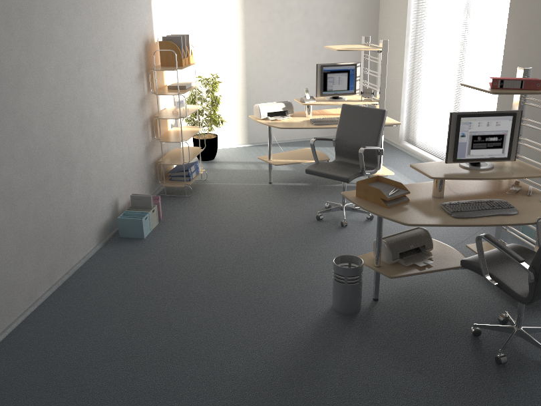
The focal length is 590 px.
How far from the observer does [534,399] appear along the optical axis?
130 inches

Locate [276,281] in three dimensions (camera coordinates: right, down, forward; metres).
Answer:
(0.05, 0.62, 4.64)

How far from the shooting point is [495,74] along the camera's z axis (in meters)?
6.15

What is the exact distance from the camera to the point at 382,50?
21.4 ft

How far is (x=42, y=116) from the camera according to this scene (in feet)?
14.2

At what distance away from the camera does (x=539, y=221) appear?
12.5 feet

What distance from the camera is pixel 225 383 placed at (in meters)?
3.47

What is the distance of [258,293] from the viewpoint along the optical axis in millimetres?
4467

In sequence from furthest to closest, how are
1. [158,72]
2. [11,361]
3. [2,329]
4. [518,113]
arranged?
[158,72], [518,113], [2,329], [11,361]

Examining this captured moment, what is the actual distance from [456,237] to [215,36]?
4.24 m

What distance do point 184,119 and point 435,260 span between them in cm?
471

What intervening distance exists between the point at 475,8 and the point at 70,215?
467cm

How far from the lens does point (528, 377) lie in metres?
3.48

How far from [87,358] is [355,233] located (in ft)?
8.89

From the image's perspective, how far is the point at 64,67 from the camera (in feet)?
15.0

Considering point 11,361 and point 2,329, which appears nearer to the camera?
point 11,361

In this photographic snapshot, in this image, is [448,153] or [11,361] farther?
[448,153]

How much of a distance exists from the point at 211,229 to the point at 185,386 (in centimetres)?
233

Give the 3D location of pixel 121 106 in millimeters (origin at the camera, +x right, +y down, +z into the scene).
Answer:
(-1421, -922, 5617)

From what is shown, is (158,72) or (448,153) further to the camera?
(158,72)

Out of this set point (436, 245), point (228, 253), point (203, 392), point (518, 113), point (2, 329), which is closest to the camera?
point (203, 392)

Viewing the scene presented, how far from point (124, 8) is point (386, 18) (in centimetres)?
399

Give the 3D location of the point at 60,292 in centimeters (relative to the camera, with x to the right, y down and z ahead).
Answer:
(-162, 69, 452)
